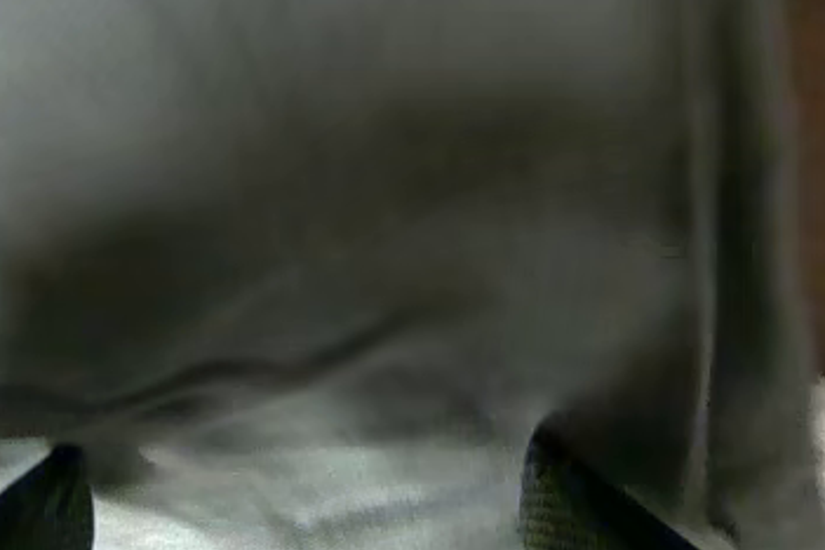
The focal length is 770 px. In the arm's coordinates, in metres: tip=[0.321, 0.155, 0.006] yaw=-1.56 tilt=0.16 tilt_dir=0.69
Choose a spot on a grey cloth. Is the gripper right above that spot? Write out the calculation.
Grey cloth: pixel (196, 139)
Going straight down, the gripper lands at: (312, 432)
Error right in the picture ≈ -0.016 m
Error up in the picture ≈ 0.043 m
Picture right, in the arm's axes = (cos(yaw), sin(yaw)) = (cos(-1.56), sin(-1.56)) = (0.011, -1.000)
Picture up, in the arm's axes = (-sin(yaw), cos(yaw)) = (1.000, 0.011)
Move = error right · picture right + error up · picture up = -0.016 · (0.011, -1.000) + 0.043 · (1.000, 0.011) = (0.043, 0.016) m
New position = tip + move = (0.321, 0.155) + (0.043, 0.016) = (0.364, 0.171) m
Length of the move = √(0.043² + 0.016²) = 0.046 m
Lined up (within 0.02 m)? 0.046 ≥ 0.02, so no
